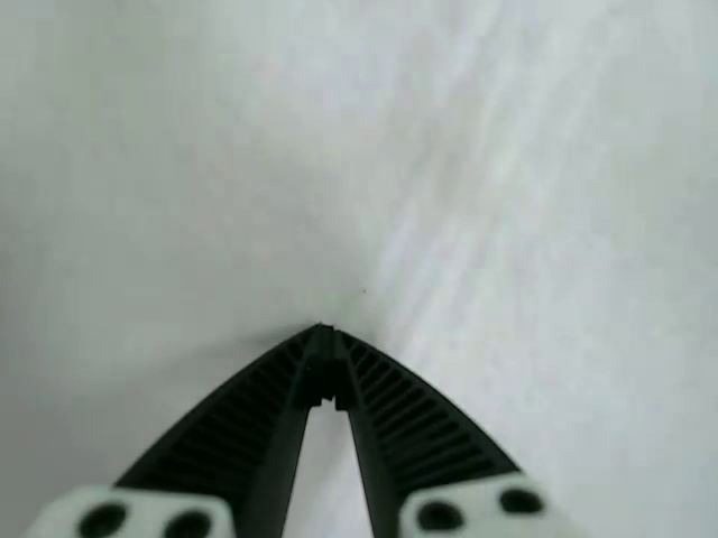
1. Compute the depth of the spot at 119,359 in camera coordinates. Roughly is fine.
13cm.
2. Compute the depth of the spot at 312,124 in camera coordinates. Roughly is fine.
12cm.
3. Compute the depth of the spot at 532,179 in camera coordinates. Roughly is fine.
11cm.
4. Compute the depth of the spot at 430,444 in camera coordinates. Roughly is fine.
9cm.
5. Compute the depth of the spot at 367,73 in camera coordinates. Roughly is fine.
11cm.
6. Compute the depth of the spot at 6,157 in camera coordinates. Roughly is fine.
12cm.
